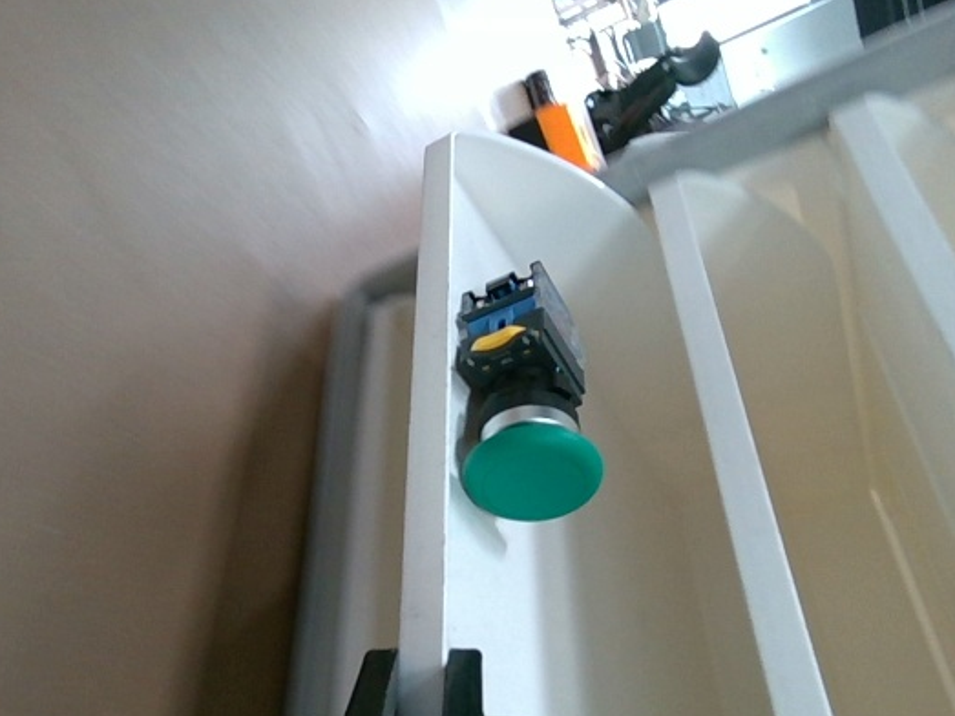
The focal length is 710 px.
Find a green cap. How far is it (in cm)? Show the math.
Pixel: (537, 470)
Edge pixels: (462, 471), (601, 471)
Size in pixels = 601 − 462 = 139 px
Physical size ≈ 3.8 cm
Distance from the camera = focal length × physical size / size in pixels = 710 × 3.8 / 139 = 19.4 cm
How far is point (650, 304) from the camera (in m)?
0.304
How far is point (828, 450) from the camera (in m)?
0.447
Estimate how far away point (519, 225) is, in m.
0.276
